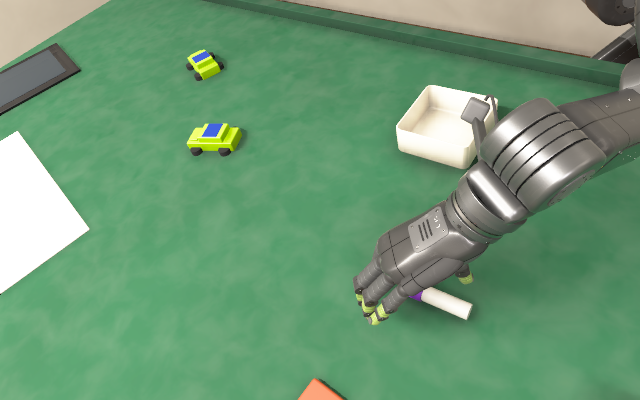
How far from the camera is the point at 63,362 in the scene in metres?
0.619

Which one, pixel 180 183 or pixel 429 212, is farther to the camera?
pixel 180 183

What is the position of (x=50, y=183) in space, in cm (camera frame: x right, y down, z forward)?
(-53.0, -3.2, 88.8)

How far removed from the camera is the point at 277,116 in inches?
34.42

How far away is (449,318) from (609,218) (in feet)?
0.822

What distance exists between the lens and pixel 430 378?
19.78 inches

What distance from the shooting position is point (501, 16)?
205.0 centimetres

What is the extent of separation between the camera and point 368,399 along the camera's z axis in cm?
50.2

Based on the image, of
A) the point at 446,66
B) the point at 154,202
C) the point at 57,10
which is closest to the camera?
the point at 154,202

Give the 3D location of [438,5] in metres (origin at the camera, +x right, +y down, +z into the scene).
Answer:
(0.581, -0.954, 2.216)

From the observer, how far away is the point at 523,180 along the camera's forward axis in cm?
34.6

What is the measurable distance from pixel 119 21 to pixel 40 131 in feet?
1.607

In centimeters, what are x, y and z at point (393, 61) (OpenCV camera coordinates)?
(14.8, -27.9, 90.9)

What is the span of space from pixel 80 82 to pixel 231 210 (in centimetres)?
69.2

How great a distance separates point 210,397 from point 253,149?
434 millimetres

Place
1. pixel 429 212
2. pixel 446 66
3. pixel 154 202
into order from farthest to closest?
pixel 446 66 → pixel 154 202 → pixel 429 212

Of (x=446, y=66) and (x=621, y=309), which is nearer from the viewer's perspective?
(x=621, y=309)

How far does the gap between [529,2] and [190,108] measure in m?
1.650

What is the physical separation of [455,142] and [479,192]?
0.356m

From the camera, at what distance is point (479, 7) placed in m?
2.087

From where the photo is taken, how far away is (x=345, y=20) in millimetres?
1007

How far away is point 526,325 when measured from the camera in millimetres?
517
